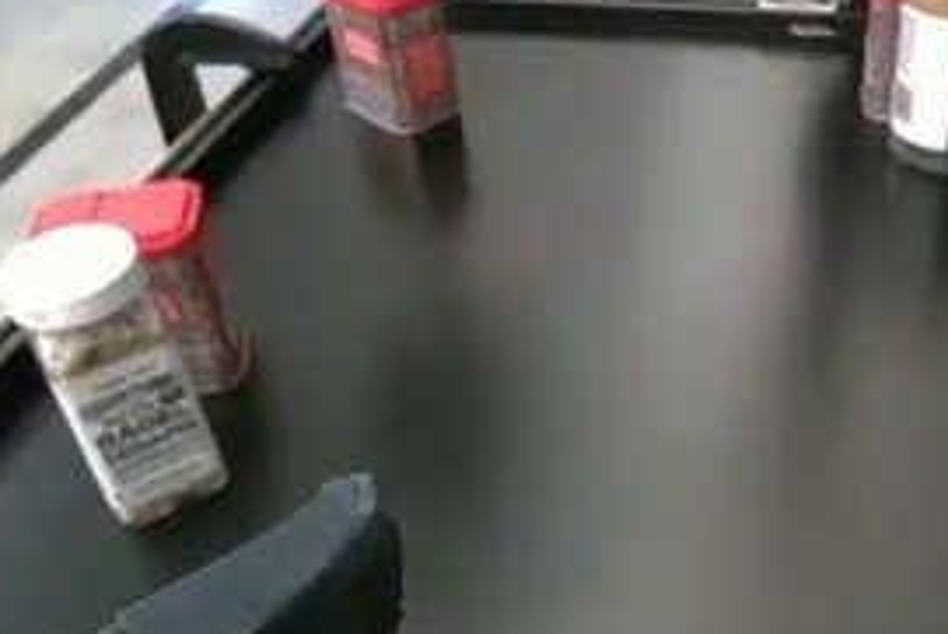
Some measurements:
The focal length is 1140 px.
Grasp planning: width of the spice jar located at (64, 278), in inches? 1.7 inches
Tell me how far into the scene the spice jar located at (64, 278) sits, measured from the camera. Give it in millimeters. 392 millimeters
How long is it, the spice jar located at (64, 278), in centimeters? 11.5 centimeters
